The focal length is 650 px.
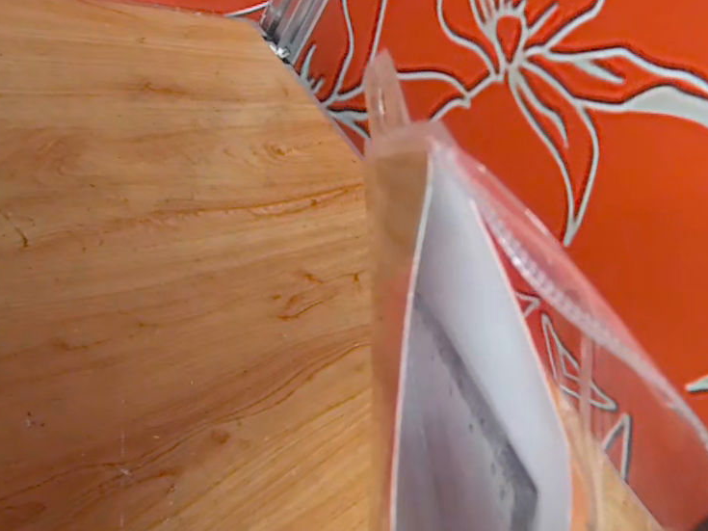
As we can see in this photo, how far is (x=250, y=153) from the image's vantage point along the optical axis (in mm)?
527

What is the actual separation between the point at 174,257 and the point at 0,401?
0.413ft

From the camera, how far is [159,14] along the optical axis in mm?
588

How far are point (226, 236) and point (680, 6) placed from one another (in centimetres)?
37.3

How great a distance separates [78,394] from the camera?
337 millimetres

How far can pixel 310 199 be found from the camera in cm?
52.7

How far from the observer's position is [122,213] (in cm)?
42.5

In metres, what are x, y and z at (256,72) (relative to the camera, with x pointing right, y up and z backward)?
(-0.076, 0.156, -0.609)

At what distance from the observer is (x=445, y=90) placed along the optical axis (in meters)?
0.62

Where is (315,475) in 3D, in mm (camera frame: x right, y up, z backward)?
(-17, -108, -364)

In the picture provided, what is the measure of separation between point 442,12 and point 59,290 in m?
0.41

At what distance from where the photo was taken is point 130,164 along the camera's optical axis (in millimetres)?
455

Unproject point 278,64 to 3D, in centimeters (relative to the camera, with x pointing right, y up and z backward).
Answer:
(-6.0, 17.1, -63.7)

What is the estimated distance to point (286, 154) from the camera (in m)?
0.55

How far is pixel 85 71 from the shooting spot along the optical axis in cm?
49.5

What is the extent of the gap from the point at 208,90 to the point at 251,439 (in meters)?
0.29

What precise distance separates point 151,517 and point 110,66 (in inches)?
12.44
